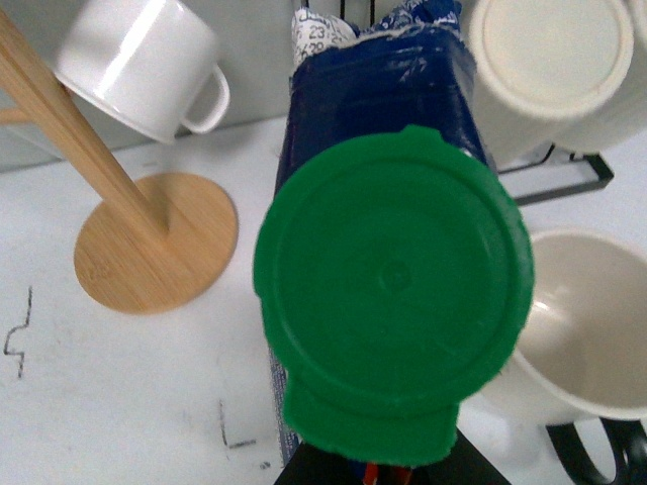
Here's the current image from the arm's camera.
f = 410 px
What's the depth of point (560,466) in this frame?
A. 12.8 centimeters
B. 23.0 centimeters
B

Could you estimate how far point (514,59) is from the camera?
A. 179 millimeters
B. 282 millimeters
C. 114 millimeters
A

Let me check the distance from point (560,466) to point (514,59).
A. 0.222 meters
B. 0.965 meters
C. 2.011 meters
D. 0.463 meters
A

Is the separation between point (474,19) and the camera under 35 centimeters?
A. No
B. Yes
B

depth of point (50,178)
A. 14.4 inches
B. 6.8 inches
A

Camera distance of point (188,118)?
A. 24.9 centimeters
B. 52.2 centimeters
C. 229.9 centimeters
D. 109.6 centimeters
A

